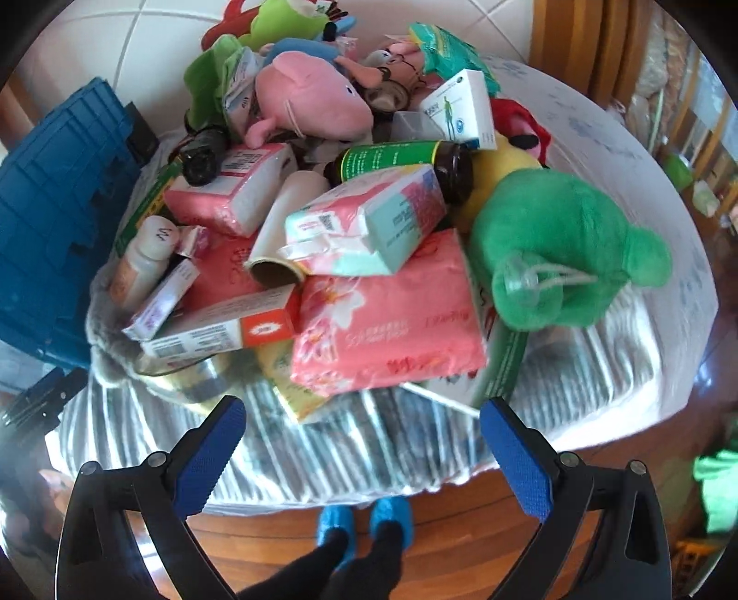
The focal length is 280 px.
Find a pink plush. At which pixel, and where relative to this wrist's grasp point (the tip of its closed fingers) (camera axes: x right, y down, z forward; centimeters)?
(309,96), offset (-4.6, -21.3, 5.0)

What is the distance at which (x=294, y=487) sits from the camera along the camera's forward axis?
18.8 centimetres

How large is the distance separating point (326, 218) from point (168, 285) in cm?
13.5

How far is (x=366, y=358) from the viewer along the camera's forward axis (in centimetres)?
14.8

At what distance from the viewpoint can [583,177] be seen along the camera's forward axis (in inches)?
10.45

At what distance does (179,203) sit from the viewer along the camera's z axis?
212 millimetres

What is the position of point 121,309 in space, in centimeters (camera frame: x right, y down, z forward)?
(-24.6, -0.3, 20.9)

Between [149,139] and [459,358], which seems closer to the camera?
[459,358]

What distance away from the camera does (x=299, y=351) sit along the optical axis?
6.64 inches

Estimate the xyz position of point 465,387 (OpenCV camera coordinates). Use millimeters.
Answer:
(69, 52, 184)

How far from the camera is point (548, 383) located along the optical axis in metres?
0.189

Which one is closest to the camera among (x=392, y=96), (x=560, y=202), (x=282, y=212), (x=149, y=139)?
(x=560, y=202)

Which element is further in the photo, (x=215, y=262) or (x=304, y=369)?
(x=215, y=262)

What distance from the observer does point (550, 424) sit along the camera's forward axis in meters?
0.178

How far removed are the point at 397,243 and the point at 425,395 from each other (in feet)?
0.358

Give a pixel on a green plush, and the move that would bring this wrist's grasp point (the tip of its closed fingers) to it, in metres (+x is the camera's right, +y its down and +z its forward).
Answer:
[553,249], offset (0.097, -0.070, -0.008)

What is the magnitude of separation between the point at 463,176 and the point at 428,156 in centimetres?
2.8

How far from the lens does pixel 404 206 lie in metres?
0.148

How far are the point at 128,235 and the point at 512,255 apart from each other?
0.419 m

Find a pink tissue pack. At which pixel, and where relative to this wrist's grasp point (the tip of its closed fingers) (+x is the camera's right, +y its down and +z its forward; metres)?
[387, 318], offset (0.011, -0.034, 0.021)
